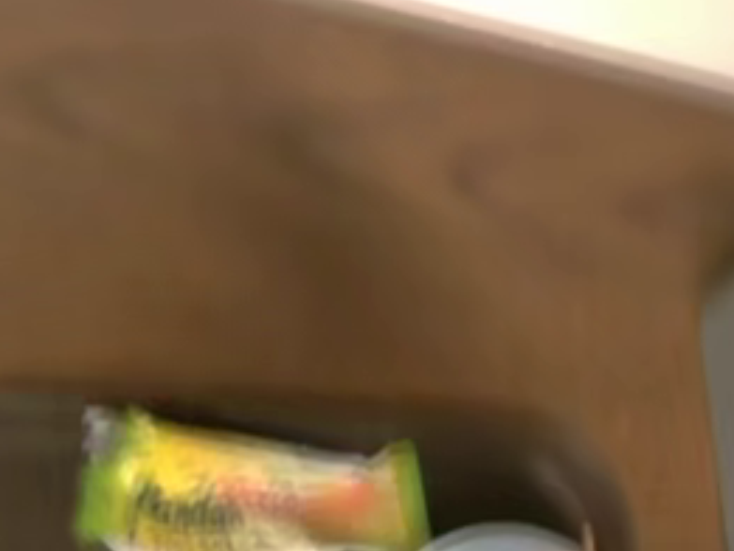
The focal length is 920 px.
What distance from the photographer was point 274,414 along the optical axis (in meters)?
0.391

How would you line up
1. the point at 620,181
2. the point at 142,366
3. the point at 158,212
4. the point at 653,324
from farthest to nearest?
the point at 620,181
the point at 653,324
the point at 158,212
the point at 142,366

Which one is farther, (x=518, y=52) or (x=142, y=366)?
(x=518, y=52)

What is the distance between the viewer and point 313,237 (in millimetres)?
440

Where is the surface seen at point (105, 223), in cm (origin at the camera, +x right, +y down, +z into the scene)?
(-11.1, -2.1, 41.9)

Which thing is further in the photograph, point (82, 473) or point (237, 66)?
point (237, 66)

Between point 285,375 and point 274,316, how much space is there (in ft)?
0.096

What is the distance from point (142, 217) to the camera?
1.395ft

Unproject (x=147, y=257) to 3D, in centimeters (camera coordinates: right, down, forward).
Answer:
(-9.3, -0.7, 41.6)

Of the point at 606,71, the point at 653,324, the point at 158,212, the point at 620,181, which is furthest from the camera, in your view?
the point at 606,71

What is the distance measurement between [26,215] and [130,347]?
75 mm

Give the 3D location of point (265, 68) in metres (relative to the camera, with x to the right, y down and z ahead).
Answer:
(-0.048, -0.103, 0.482)

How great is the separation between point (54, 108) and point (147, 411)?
153mm

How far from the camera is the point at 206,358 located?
39.8 cm

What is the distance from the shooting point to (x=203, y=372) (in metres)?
0.395

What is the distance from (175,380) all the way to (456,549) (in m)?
0.137

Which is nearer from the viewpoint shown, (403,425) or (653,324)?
(403,425)

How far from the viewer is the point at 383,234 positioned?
45.0cm

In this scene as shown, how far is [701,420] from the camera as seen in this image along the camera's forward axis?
441 millimetres

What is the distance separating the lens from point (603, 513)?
399 mm

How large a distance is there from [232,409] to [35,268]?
0.327 feet

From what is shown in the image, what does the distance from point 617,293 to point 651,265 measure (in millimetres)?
31

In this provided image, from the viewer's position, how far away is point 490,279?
45.2 centimetres
